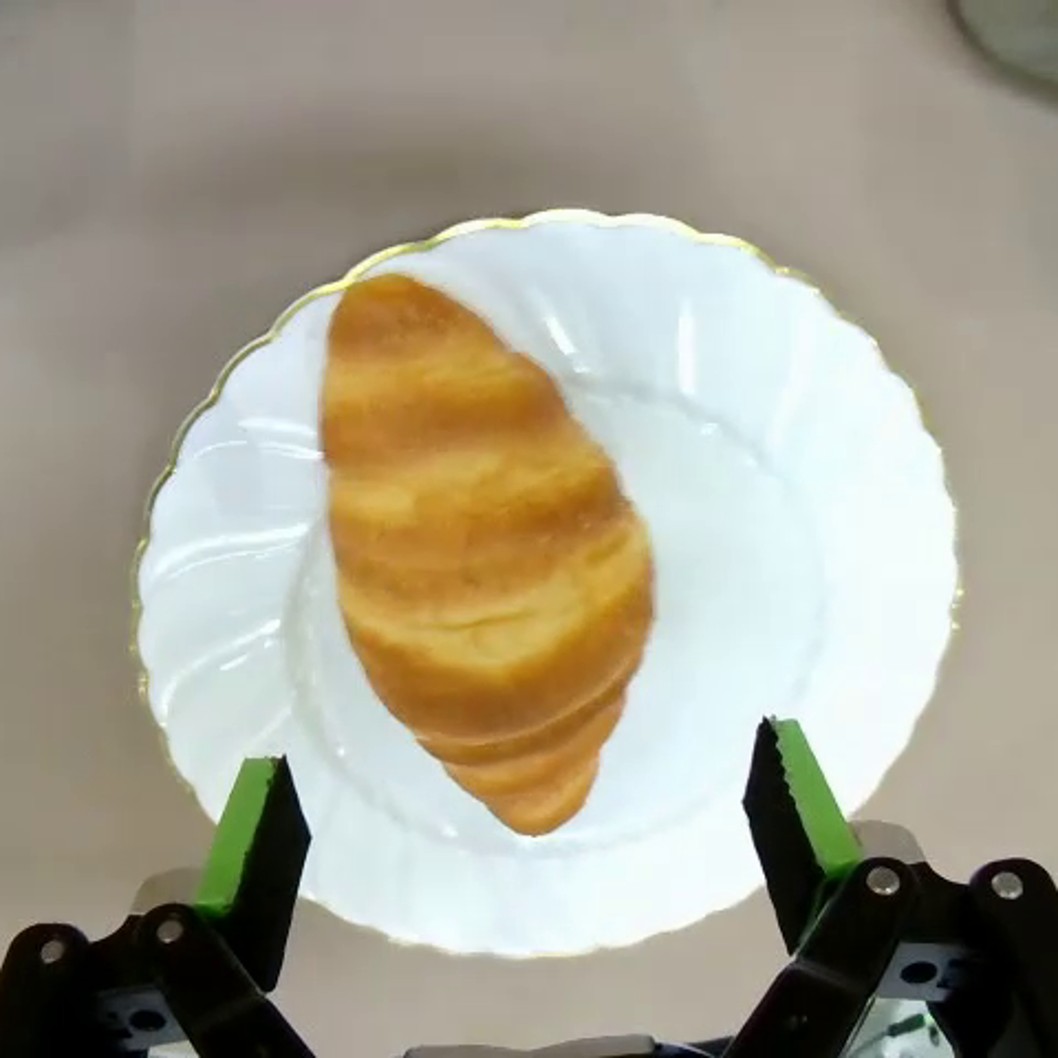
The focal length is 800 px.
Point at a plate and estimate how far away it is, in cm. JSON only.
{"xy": [779, 461], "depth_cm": 18.7}
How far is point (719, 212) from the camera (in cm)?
17.3
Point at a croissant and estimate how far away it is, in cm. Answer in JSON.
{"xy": [494, 567], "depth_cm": 15.0}
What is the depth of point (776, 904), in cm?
11.1
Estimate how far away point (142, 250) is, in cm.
17.0
